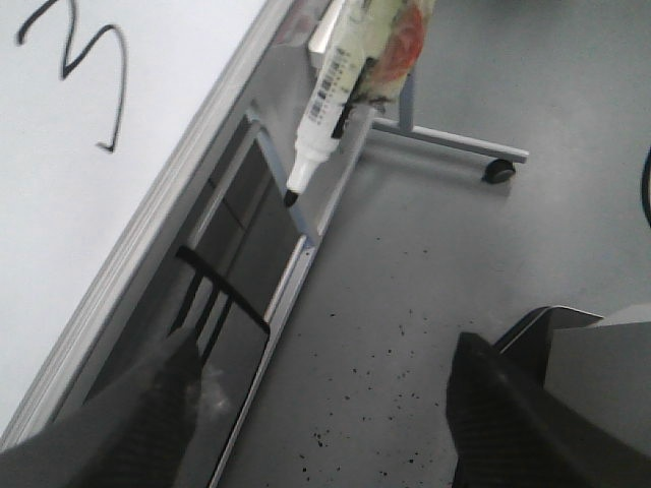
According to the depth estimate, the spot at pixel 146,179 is 313 mm from the camera.
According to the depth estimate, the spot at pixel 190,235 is 425 mm from the camera.
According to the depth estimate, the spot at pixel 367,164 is 1253 mm from the camera.
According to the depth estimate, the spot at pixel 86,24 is 288 mm from the camera.
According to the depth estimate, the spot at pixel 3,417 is 259 mm from the camera.
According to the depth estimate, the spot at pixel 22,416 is 265 mm from the camera.
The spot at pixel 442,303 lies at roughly 1079 mm from the camera.
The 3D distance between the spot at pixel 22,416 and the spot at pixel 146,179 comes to 145 mm.
